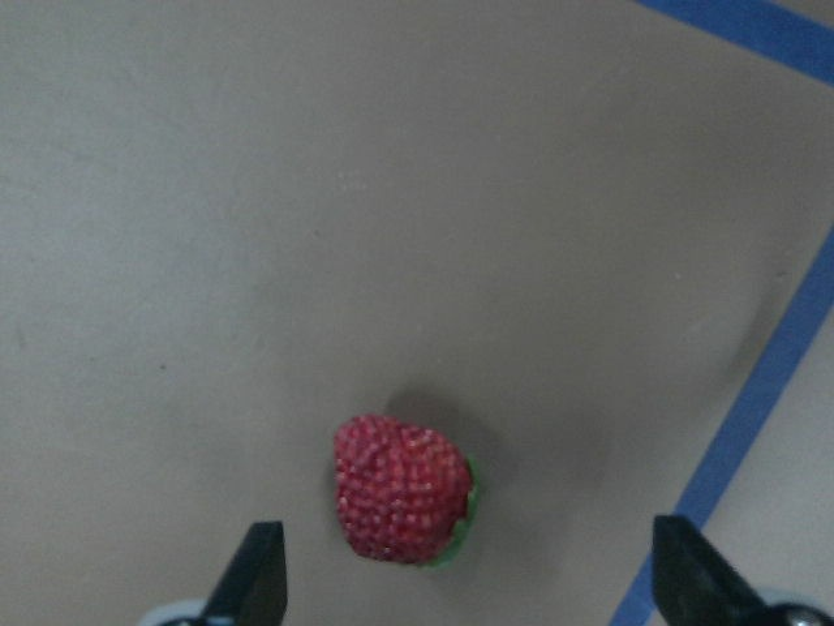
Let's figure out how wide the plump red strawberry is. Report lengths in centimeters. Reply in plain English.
Roughly 2.9 centimeters.
